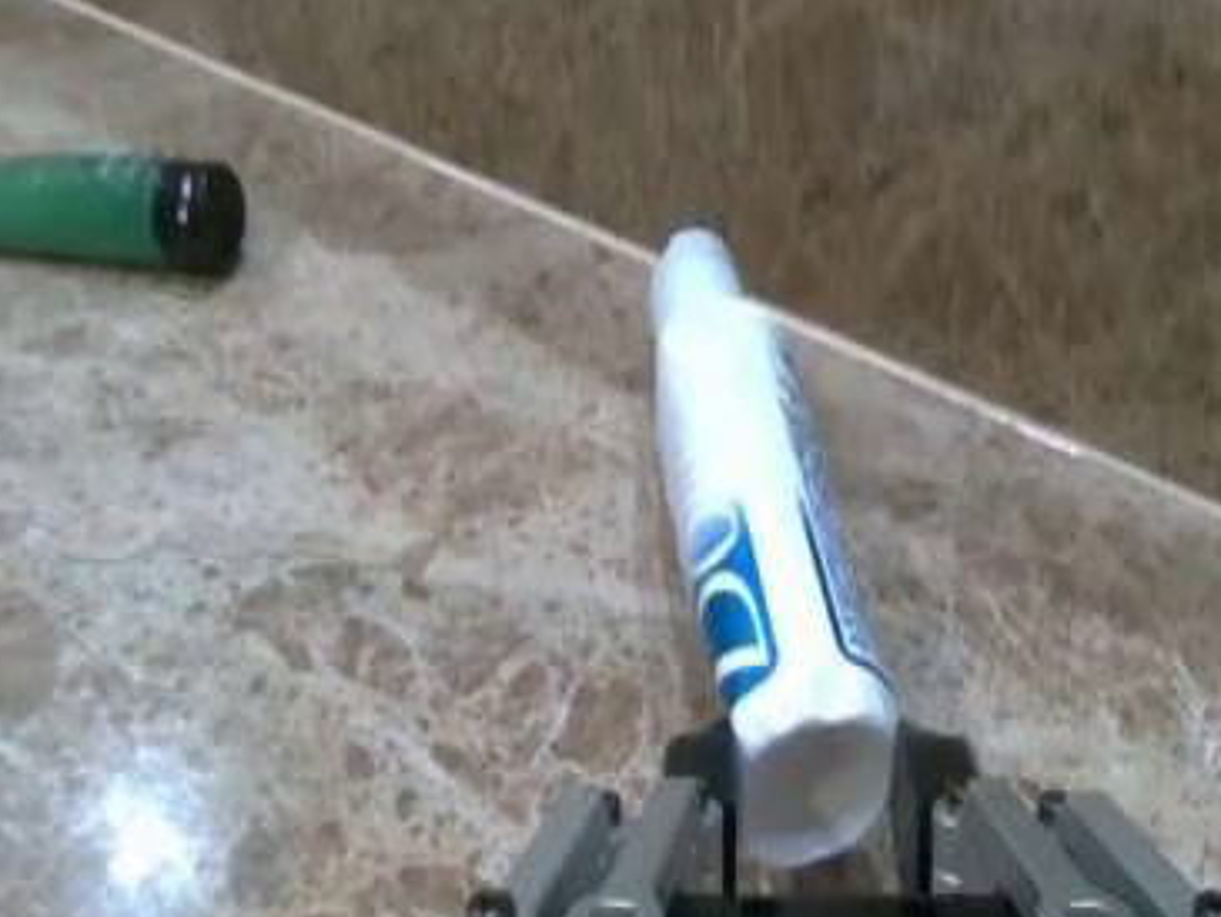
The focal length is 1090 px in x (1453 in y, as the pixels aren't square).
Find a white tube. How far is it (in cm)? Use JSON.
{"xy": [784, 624], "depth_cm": 20.7}
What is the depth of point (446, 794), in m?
0.242
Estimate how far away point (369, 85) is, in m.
0.392
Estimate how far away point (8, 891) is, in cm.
22.2
